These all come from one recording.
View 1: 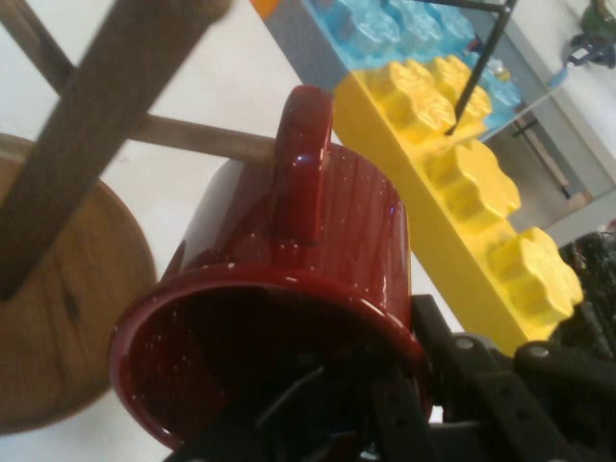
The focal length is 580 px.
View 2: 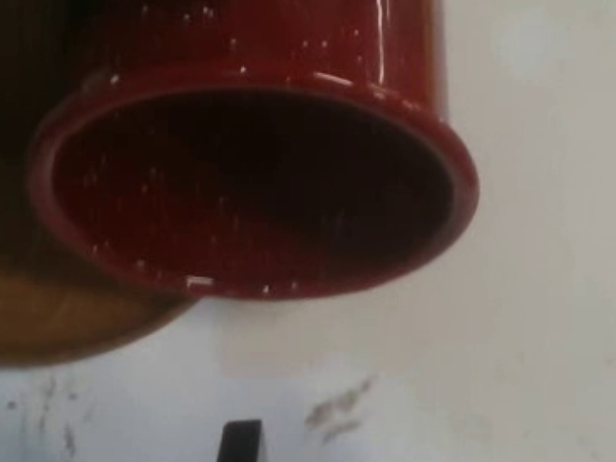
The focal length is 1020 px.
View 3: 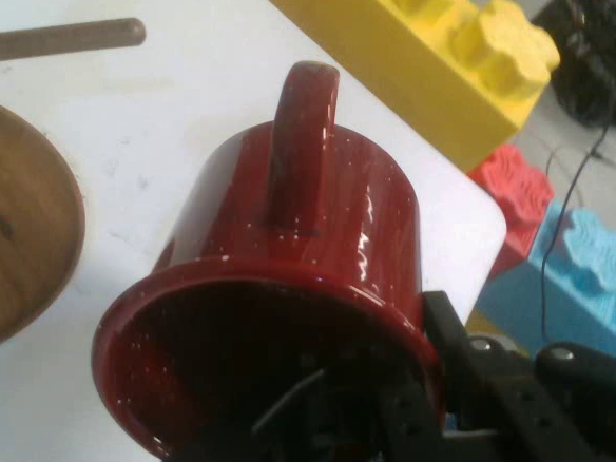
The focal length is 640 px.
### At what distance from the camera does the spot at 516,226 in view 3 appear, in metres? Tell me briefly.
Roughly 0.836 m.

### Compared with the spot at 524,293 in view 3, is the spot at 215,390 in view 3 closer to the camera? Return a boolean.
True

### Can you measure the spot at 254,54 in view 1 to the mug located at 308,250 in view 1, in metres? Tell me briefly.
Just about 0.405 m.

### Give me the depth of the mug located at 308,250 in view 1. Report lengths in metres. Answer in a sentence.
It's roughly 0.139 m from the lens.

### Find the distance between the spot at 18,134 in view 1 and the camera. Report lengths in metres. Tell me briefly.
Maybe 0.323 m.

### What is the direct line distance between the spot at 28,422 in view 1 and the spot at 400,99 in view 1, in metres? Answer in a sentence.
The distance is about 0.649 m.

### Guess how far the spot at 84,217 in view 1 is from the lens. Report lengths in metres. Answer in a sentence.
That's 0.299 m.

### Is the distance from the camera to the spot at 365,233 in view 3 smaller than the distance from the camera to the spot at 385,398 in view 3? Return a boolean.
False

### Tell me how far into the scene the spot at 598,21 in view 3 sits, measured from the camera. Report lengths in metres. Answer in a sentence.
That's 1.598 m.

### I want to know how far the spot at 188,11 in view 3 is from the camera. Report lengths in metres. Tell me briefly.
Somewhere near 0.465 m.

